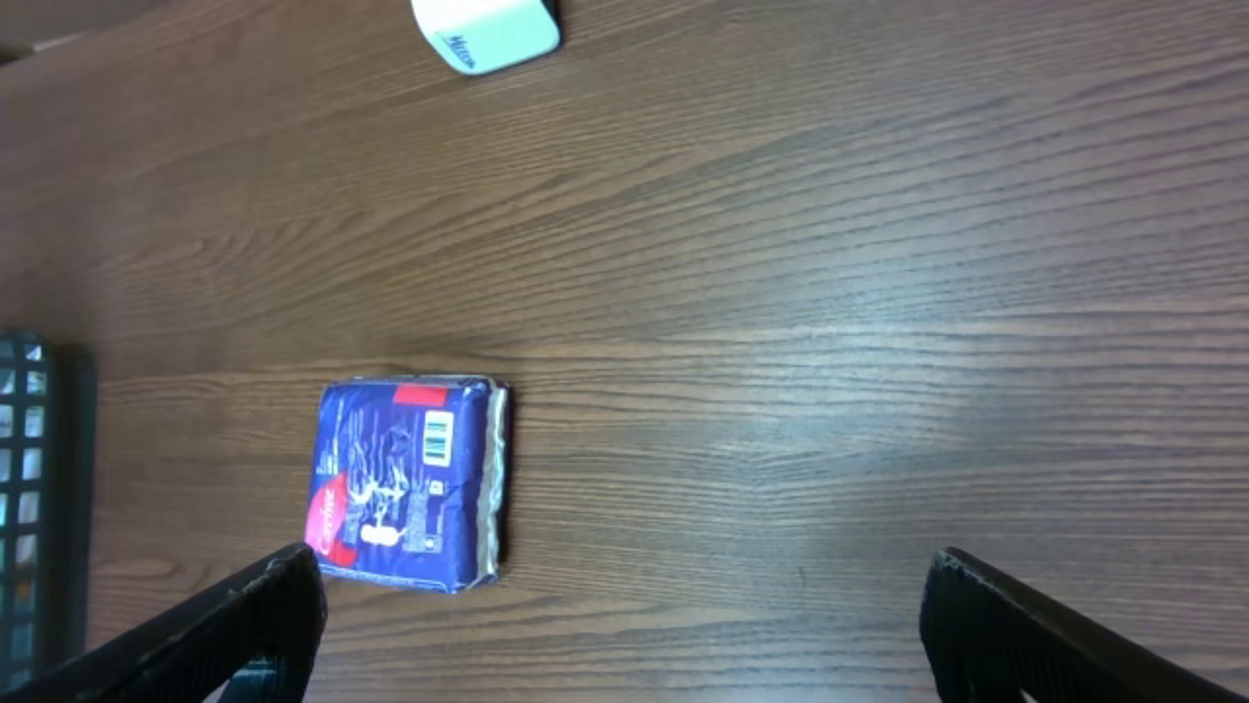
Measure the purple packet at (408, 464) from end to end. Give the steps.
Actual span ≈ 12.9 cm
Edge pixels: (398, 584), (416, 378)
Apparent span = √((416 − 398)² + (584 − 378)²) = 207 px
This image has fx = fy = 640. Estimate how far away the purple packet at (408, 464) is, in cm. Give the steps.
Distance from the camera = focal length × actual span / apparent span = 640 × 12.9 / 207 = 39.9 cm
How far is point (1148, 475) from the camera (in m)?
0.31
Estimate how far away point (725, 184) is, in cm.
40.3
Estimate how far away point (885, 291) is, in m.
0.36
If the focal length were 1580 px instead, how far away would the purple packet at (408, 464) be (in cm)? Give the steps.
Distance from the camera = focal length × actual span / apparent span = 1580 × 12.9 / 207 = 98.5 cm
